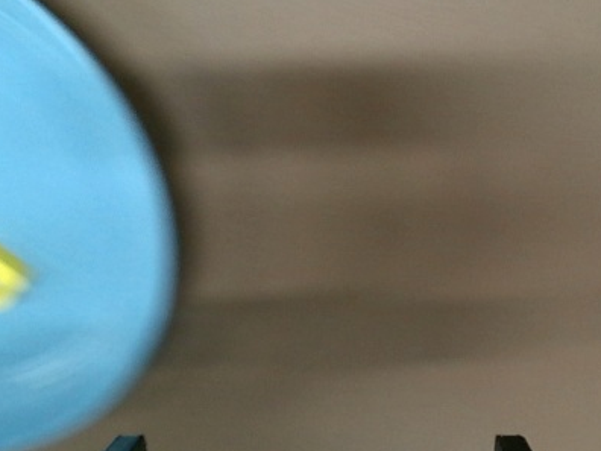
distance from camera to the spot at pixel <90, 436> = 27.1cm
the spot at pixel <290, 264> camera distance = 23.5cm
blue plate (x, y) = <8, 128>
